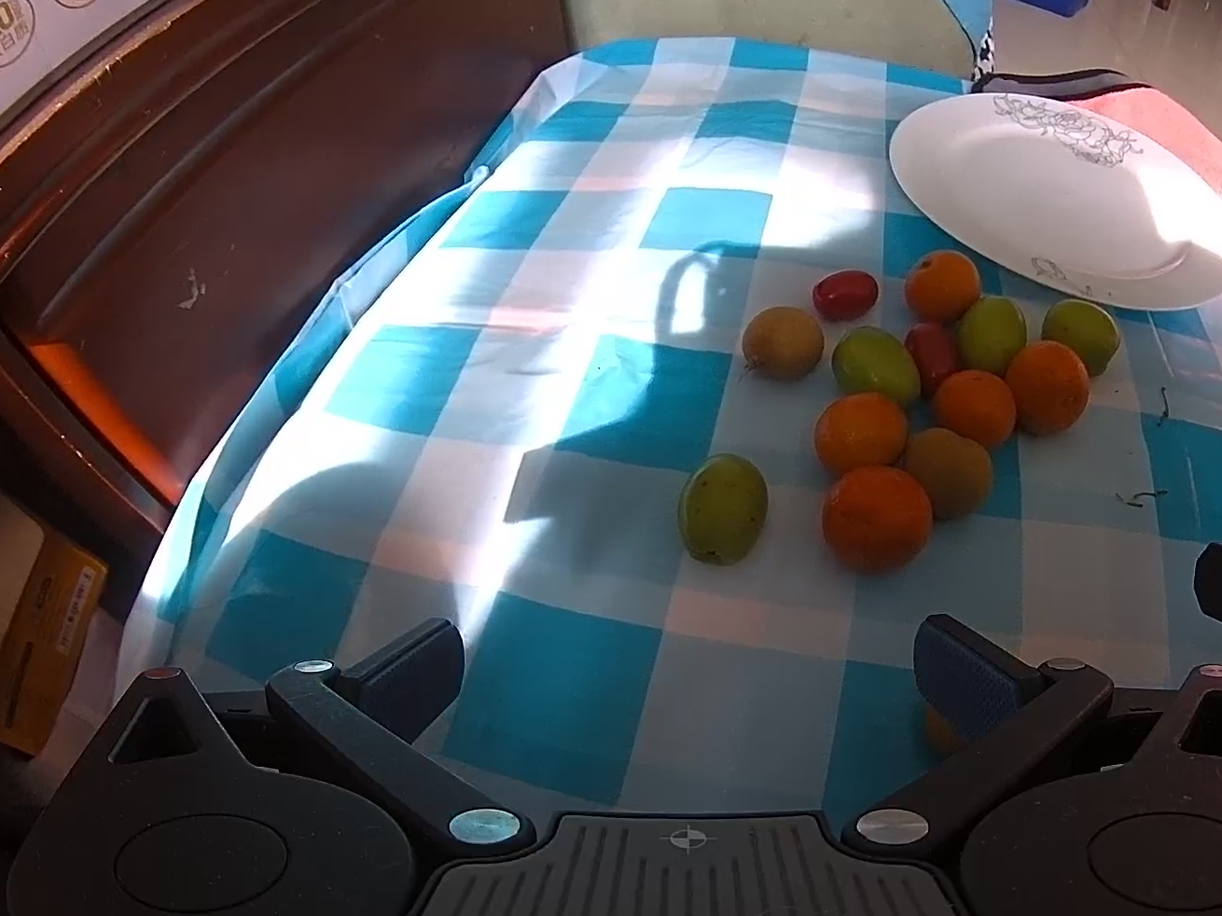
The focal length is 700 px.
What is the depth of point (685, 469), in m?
0.243
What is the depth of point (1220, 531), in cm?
20.8
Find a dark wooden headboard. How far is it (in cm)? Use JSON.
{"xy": [153, 230], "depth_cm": 18.3}
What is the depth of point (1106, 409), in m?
0.242
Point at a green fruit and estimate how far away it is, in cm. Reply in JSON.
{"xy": [723, 504], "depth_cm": 20.8}
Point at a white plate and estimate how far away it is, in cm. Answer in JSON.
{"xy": [1060, 192], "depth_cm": 32.5}
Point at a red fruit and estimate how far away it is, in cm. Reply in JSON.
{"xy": [847, 293], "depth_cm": 27.0}
